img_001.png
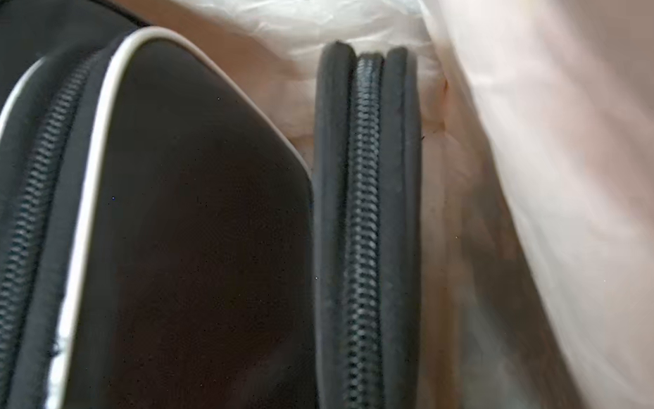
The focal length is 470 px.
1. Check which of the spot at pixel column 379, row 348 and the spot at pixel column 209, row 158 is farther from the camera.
the spot at pixel column 209, row 158
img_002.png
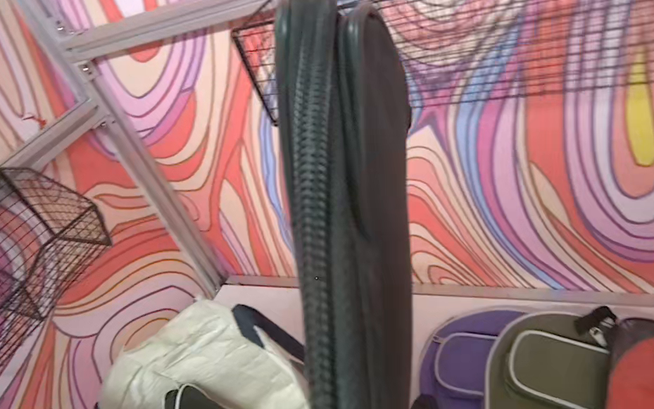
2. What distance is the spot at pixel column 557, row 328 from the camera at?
55.3 cm
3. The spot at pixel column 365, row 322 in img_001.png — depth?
8.1 cm
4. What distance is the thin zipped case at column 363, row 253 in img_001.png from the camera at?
8.4 cm
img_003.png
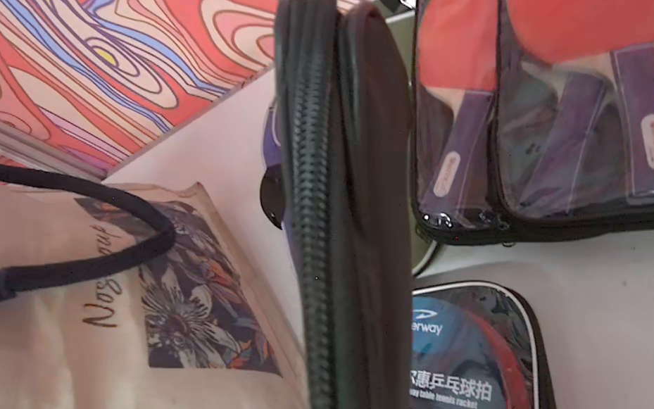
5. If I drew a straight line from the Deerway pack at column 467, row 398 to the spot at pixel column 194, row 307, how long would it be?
20.8 cm
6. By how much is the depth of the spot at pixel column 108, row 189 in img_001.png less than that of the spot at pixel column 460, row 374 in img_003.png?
18.9 cm
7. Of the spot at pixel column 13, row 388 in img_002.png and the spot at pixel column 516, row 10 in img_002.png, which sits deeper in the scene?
the spot at pixel column 13, row 388 in img_002.png
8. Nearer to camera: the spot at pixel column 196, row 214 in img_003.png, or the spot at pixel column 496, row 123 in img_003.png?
the spot at pixel column 496, row 123 in img_003.png
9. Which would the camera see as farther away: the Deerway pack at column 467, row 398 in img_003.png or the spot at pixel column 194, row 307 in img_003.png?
the spot at pixel column 194, row 307 in img_003.png
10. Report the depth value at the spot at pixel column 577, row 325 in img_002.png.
54.2 cm
